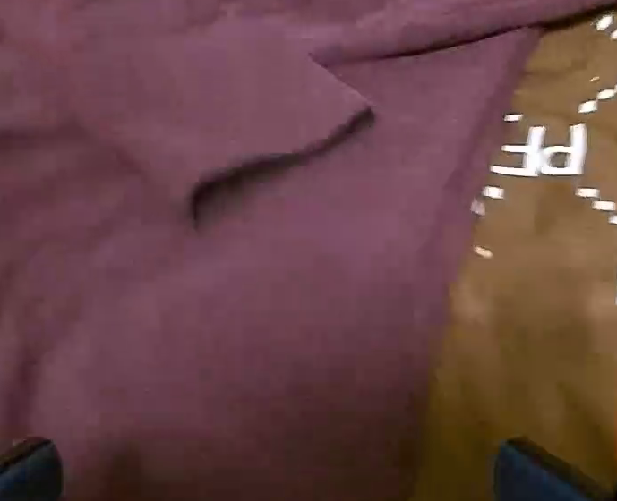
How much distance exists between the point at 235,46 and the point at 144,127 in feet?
0.192

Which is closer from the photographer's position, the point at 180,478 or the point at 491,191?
the point at 180,478

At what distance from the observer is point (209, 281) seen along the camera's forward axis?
0.231 m

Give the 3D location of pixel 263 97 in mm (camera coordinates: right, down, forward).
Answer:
(-18, -63, 272)

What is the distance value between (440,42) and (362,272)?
12.6cm

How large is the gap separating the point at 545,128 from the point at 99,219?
0.181 m

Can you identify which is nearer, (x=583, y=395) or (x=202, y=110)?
(x=583, y=395)

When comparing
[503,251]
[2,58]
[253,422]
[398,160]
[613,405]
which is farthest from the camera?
[2,58]

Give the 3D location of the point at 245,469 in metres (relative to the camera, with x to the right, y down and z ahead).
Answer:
(-0.018, 0.062, 0.183)

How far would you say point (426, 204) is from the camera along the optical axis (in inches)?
9.19

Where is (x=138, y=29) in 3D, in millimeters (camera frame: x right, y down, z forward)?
(-89, -118, 334)

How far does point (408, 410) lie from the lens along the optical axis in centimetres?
18.5

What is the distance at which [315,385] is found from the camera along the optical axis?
0.197 meters

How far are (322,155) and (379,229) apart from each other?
4.5 cm

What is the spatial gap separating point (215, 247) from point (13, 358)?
8.5cm

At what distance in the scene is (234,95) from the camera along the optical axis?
0.909 feet

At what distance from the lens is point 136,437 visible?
0.634 feet

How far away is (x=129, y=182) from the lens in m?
0.277

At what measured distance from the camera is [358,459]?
180 mm

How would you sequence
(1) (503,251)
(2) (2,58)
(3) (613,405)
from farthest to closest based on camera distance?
(2) (2,58) > (1) (503,251) > (3) (613,405)

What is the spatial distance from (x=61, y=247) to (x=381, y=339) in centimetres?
13.8

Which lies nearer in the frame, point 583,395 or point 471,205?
point 583,395

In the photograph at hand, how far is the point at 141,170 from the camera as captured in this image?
0.277 m
